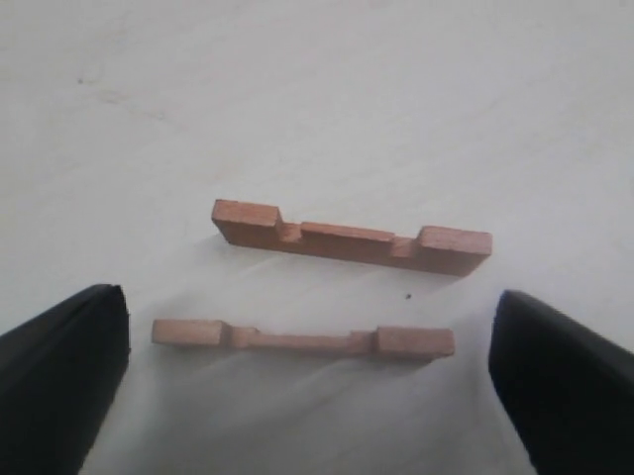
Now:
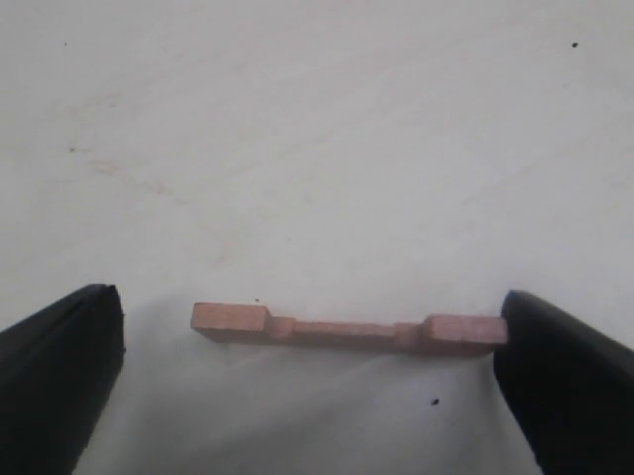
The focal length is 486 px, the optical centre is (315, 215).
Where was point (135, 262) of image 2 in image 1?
[138, 180]
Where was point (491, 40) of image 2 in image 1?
out of view
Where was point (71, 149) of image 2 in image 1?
[79, 81]
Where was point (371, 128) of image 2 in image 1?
[357, 63]
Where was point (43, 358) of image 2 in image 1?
on the gripper
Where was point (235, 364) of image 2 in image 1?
[228, 267]
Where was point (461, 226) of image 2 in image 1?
[435, 150]
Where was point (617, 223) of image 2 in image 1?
[576, 148]
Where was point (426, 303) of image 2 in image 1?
[400, 216]
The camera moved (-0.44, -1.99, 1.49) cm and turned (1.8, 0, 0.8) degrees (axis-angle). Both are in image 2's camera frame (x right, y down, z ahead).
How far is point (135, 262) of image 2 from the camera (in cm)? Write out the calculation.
In image 1: (138, 180)
Lens distortion: small
With the camera's turn undone = (138, 180) rotated by (-1.8, 0, -0.8) degrees = (138, 198)
Shift in y = 198 − 262 = -64 px
Pixels from centre = 198 − 215 = -17 px
Depth = (focal length × move down − pixels from centre × move ahead) ÷ shift = (486 × (-1.99) − (-17) × 1.49) ÷ (-64) = (-967.14 − (-25.33)) ÷ (-64) = -941.81 ÷ (-64) = 14.7 cm
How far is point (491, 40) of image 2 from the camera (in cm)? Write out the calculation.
In image 1: out of view, so can't triangulate
Depth by eye ≈ 17.0 cm
